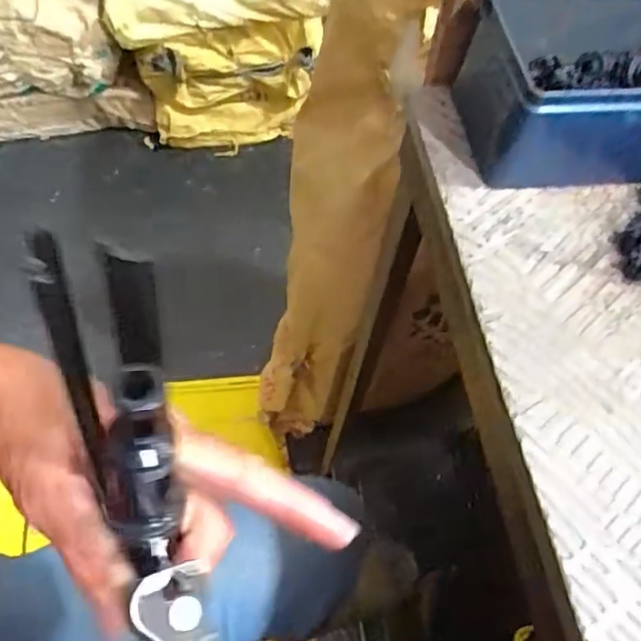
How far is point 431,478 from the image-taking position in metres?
0.77

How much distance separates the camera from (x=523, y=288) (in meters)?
0.33

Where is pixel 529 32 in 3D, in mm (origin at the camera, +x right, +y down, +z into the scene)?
(131, -179, 398)

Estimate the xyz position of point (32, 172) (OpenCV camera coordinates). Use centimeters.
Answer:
(-69.1, -34.8, 142.8)

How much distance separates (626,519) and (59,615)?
360 millimetres

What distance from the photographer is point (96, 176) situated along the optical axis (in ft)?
4.85

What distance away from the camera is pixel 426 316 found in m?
0.62

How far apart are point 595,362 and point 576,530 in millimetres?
90

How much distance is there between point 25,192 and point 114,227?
0.22m

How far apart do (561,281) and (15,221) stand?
146.2 cm

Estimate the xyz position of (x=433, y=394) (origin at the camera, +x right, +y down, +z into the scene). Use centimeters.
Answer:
(13.8, 9.4, 72.9)

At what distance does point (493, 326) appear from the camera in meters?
0.31

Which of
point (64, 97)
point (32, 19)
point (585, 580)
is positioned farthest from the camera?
point (64, 97)

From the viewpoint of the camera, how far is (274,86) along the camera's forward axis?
4.586 ft

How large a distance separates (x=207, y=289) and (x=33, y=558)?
1.11m

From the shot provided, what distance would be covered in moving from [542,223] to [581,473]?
15.2cm

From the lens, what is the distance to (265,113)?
1449 millimetres

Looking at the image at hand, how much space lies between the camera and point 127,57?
1.28 m

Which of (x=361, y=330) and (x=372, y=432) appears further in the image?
(x=372, y=432)

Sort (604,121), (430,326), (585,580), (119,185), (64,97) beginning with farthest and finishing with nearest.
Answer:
(119,185), (64,97), (430,326), (604,121), (585,580)

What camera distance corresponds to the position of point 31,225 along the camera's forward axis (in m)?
1.49

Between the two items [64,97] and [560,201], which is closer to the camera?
[560,201]
